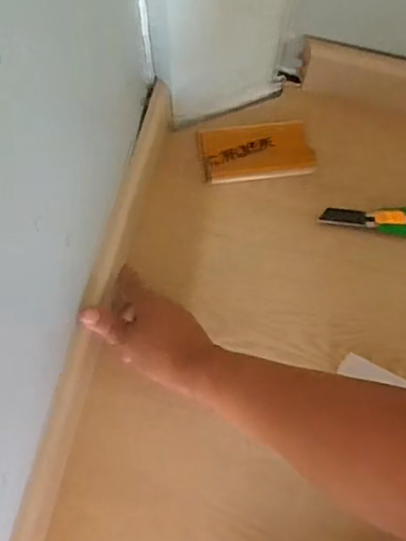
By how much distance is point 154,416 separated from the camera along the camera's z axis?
0.569 m

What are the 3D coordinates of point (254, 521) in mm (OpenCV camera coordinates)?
(52, 253, 560)

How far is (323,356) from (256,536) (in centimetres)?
19.4

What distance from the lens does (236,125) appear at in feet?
2.192

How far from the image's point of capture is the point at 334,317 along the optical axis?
614 millimetres

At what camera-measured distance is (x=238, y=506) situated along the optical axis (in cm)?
56.3

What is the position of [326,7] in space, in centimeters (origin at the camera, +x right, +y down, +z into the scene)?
(16.1, -34.3, 75.8)

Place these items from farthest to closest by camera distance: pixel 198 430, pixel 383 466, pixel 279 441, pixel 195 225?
1. pixel 195 225
2. pixel 198 430
3. pixel 279 441
4. pixel 383 466

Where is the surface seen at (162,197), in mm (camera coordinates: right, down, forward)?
(-46, -82, 639)

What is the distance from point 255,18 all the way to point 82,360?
0.359 metres

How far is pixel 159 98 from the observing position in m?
0.607

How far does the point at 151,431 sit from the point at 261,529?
0.483 ft

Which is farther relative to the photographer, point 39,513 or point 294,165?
point 294,165

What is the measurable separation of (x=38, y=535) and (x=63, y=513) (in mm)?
30

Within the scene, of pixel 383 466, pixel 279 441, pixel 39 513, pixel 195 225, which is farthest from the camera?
pixel 195 225

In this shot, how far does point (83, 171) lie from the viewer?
1.627ft

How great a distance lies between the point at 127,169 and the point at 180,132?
4.71 inches

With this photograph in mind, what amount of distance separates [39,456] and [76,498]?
0.250 feet

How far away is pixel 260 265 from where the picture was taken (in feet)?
2.046

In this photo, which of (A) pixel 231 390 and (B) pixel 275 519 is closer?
(A) pixel 231 390

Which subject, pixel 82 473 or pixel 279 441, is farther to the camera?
pixel 82 473

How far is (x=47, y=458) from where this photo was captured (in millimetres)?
511

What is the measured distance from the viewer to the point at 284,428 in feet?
1.360
